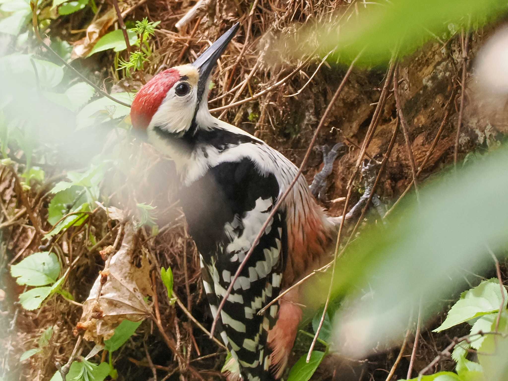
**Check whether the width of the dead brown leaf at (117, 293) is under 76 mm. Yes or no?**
Yes.

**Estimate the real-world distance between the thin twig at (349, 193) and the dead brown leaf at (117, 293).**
157 mm.

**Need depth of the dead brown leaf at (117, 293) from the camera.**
342 mm.

